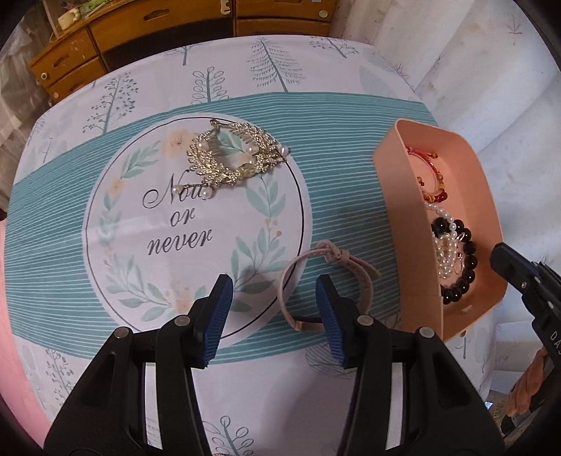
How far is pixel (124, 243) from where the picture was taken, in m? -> 0.142 m.
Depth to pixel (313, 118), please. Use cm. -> 19.1 cm.
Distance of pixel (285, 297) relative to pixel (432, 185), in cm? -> 18.5 cm.
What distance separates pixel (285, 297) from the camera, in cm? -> 14.2 cm.
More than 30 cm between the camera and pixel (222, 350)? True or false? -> False.
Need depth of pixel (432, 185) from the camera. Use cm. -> 17.9 cm.
